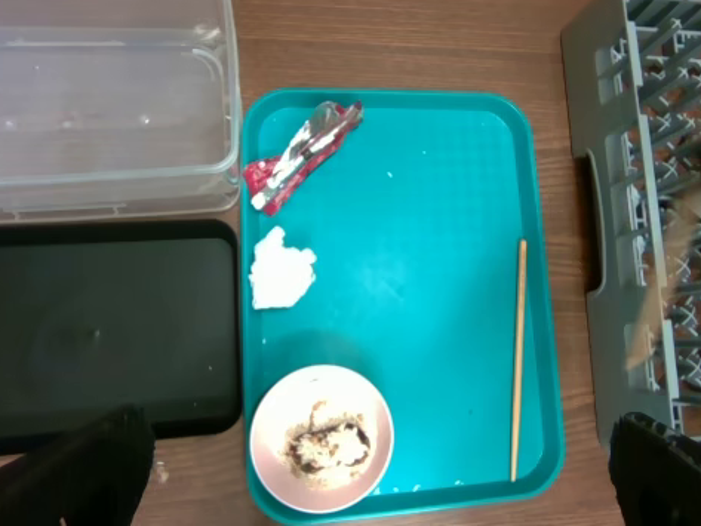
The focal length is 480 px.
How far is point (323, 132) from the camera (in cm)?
44.6
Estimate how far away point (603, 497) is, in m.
0.486
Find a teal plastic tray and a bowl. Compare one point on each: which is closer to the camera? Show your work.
Teal plastic tray: pixel (414, 212), depth ≈ 49.8 cm
Bowl: pixel (328, 384), depth ≈ 43.3 cm
Compare the depths: 43.3 < 49.8
Answer: bowl
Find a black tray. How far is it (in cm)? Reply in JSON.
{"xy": [74, 317], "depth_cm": 43.1}
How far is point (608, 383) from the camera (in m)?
0.481
